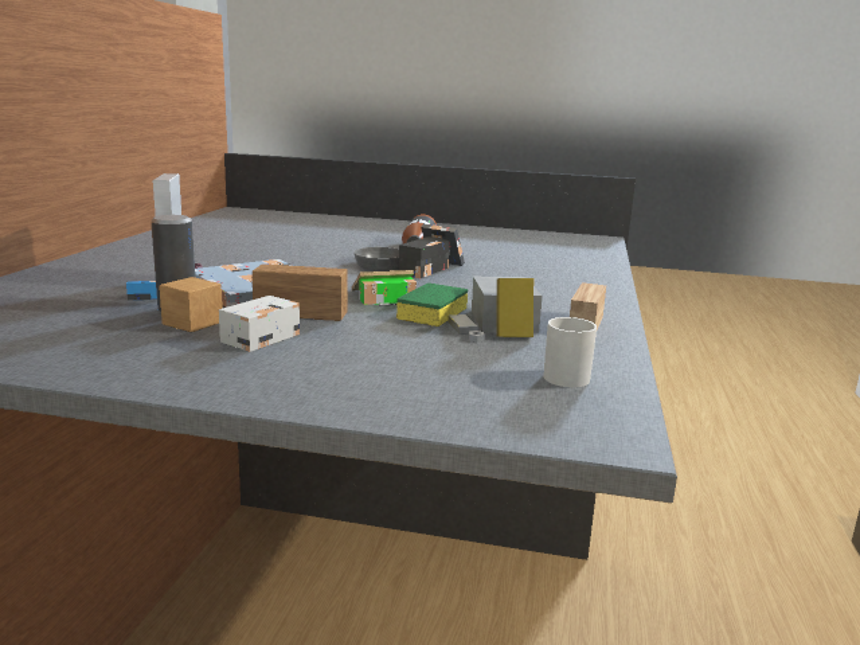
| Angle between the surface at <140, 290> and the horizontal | 89° |
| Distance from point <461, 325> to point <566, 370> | 20.6cm |
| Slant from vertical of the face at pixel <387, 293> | 0° |
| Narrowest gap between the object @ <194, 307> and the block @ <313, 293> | 4.8cm |
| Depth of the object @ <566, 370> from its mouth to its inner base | 6.4cm |
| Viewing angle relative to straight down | 72° |
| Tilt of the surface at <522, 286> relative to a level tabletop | 70° |
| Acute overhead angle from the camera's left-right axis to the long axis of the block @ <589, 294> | 70° |
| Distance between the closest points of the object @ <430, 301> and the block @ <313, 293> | 7.5cm |
